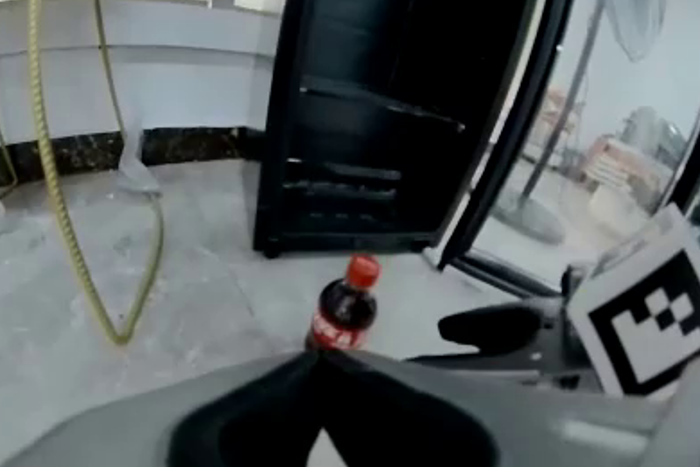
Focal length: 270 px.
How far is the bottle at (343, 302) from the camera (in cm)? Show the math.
Physical size ≈ 5.7 cm
Edge pixels: (321, 296), (376, 312)
Apparent size = √((376 - 321)² + (312 - 296)²) = 57 px
Depth = focal length × physical size / apparent size = 270 × 5.7 / 57 = 27.0 cm
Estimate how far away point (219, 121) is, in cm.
72.1
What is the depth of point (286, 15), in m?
0.261
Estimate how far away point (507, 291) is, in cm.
47.5
